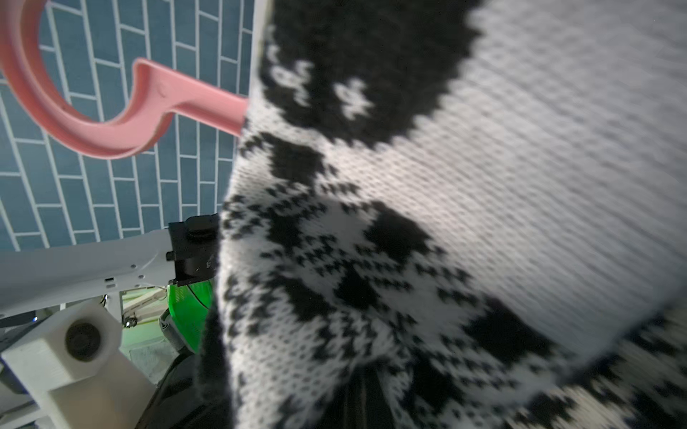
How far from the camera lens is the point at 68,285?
10.57 inches

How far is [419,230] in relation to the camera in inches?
2.75

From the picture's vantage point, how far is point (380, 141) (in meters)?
0.06

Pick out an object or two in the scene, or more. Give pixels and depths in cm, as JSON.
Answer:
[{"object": "scarf", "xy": [409, 240], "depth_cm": 7.3}]

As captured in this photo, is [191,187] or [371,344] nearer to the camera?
[371,344]

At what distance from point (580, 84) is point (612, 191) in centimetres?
2.1

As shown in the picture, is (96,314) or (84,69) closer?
(96,314)

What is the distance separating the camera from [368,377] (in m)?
0.07

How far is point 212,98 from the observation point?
11.2cm

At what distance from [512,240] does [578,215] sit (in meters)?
0.01

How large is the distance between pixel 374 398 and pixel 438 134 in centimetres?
6.7

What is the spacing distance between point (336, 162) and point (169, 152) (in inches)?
25.78

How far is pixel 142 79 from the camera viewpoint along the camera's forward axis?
4.28 inches

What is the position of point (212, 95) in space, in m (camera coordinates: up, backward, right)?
(0.055, -0.112, -0.063)

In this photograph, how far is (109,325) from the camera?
136 millimetres

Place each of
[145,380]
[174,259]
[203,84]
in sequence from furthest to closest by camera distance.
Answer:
[174,259] → [145,380] → [203,84]

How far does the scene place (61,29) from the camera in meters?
0.40

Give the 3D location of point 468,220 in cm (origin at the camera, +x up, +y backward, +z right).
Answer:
(0.0, -6.3, 3.1)
